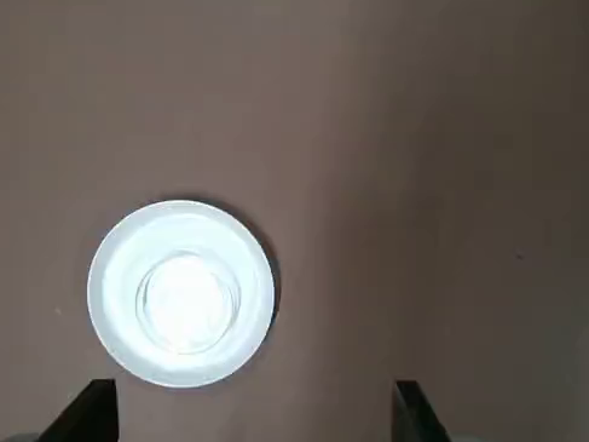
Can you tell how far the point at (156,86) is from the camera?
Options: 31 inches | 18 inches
18 inches
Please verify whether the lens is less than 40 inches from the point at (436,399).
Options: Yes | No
Yes
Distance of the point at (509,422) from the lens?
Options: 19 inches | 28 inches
19 inches
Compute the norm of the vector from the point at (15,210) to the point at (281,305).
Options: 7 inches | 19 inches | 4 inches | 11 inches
11 inches
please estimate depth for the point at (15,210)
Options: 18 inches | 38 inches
18 inches
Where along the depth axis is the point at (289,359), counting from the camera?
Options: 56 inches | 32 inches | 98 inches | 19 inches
19 inches
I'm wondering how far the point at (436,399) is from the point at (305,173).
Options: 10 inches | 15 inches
10 inches
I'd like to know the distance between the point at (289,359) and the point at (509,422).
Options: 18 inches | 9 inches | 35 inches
9 inches
